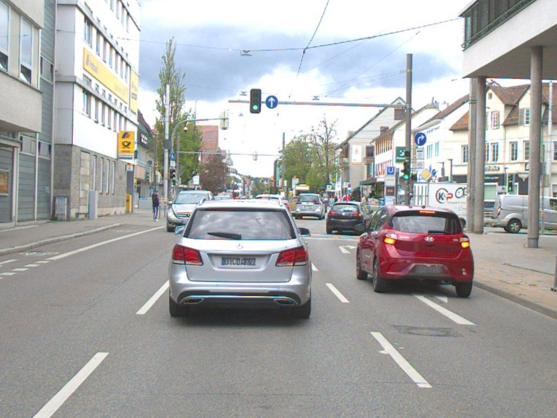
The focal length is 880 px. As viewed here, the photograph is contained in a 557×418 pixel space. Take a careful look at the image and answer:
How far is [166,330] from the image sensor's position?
33.8 feet

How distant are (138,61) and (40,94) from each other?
1240 inches

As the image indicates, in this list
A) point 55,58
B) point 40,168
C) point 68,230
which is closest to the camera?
point 68,230

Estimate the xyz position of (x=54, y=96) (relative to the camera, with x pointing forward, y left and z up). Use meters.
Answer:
(42.03, 10.70, 5.13)

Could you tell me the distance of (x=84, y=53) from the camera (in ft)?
145

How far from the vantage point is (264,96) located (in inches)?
1563

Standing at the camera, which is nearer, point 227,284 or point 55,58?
point 227,284

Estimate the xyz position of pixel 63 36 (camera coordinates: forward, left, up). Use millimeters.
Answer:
(42166, 10361, 7874)

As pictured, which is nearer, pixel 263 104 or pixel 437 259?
pixel 437 259

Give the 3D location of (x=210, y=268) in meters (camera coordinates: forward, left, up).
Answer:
(10.23, 0.79, -0.65)

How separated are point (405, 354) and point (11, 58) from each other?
25.7m

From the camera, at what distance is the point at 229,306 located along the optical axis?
33.5ft

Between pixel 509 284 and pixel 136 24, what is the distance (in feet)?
167

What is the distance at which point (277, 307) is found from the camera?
33.8ft

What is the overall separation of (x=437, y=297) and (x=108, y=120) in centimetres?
4051

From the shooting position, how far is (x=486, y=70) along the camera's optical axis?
124 ft

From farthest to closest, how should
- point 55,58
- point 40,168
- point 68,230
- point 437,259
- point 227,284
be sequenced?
1. point 55,58
2. point 40,168
3. point 68,230
4. point 437,259
5. point 227,284

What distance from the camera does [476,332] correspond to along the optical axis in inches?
424

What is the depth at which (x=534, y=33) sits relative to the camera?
99.5ft

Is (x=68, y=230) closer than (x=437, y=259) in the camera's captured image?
No

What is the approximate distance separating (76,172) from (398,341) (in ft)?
116

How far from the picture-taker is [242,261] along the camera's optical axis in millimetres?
10248

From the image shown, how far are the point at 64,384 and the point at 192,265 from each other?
3139mm
